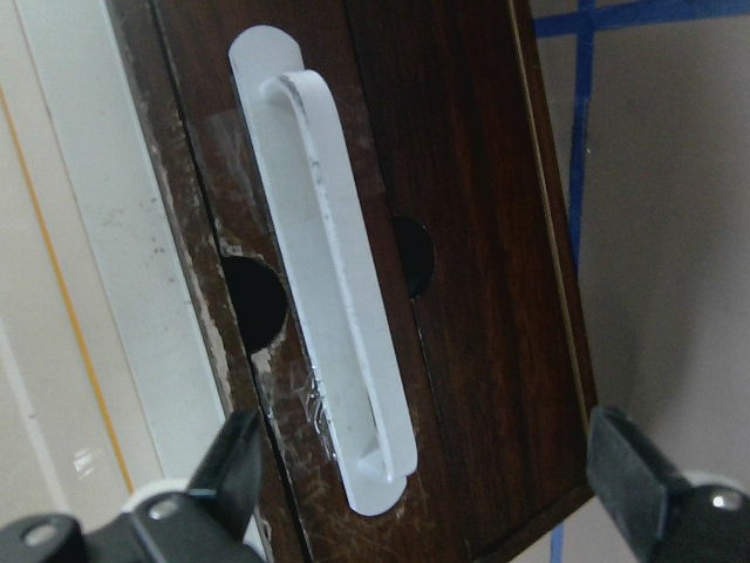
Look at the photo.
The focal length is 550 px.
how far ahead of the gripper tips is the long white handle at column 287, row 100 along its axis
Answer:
5.9 cm.
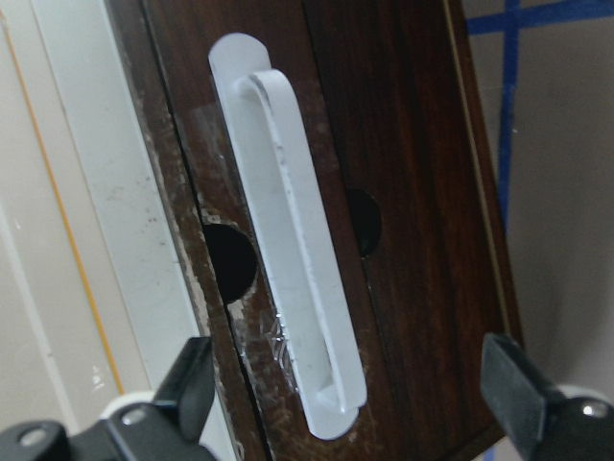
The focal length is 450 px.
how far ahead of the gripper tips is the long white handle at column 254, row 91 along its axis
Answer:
3.2 cm.
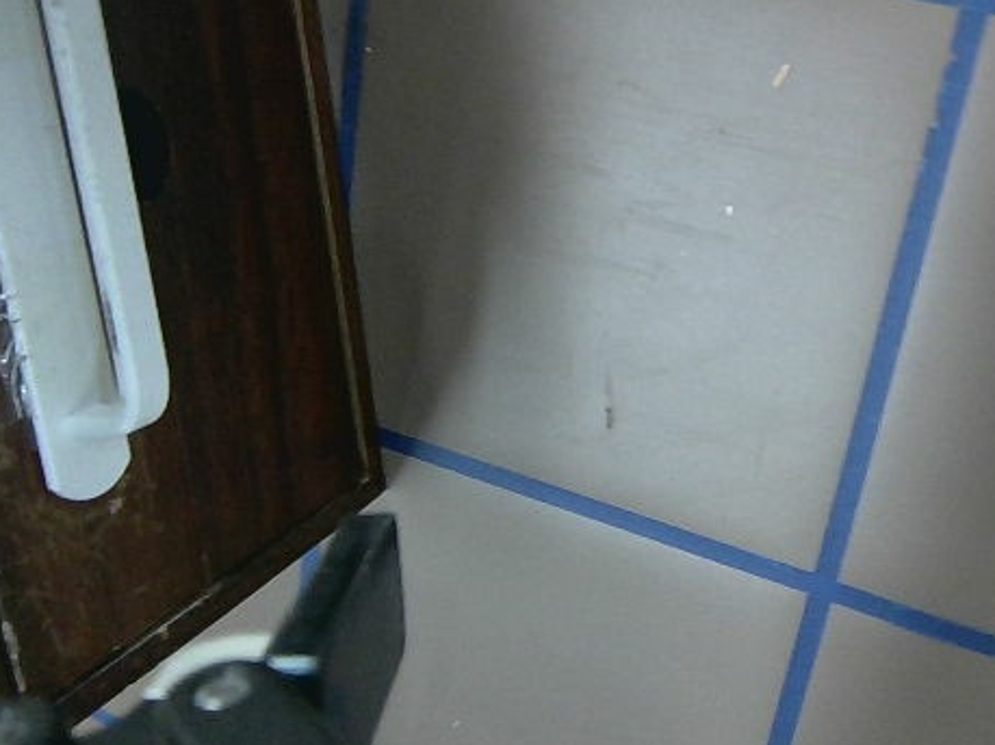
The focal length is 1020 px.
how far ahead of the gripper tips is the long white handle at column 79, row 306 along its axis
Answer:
13.2 cm.
